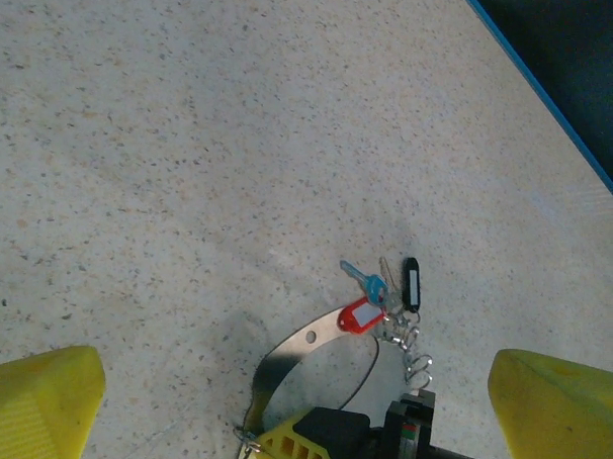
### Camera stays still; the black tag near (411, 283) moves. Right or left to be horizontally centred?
left

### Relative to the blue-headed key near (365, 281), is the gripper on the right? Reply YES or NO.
NO

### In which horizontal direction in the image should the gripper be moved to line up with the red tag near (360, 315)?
right

